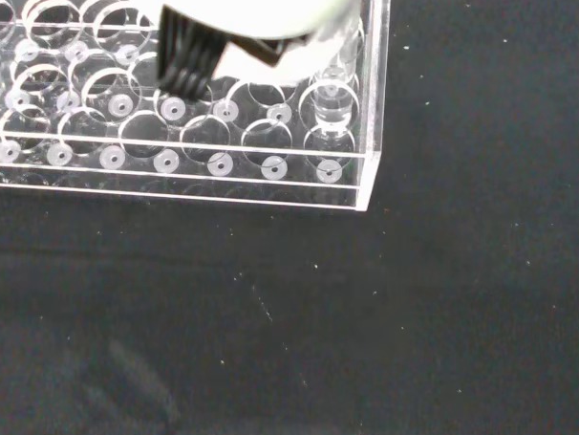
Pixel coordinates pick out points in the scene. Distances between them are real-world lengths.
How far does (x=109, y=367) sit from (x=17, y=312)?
0.05 metres

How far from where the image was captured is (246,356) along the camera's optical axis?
24.0 cm

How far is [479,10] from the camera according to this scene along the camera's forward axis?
0.896ft

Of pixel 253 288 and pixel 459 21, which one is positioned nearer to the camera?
pixel 253 288

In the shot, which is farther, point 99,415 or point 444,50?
point 444,50

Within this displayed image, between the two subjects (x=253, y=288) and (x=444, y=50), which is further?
(x=444, y=50)

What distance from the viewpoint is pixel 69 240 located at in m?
0.26

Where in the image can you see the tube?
(332, 104)

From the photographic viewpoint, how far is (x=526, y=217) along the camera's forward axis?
0.25 m

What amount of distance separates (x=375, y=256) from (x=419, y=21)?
0.372 feet

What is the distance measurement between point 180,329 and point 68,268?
5.6cm

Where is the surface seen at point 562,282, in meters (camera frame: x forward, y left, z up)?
(0.242, -0.112, -0.027)

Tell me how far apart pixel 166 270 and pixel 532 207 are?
158mm

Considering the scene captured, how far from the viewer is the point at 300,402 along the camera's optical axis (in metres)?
0.23

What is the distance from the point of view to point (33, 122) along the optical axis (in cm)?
26.5

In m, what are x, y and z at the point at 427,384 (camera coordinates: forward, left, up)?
(0.234, -0.055, -0.067)

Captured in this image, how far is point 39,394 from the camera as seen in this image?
0.788 ft

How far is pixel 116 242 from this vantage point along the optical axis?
255mm
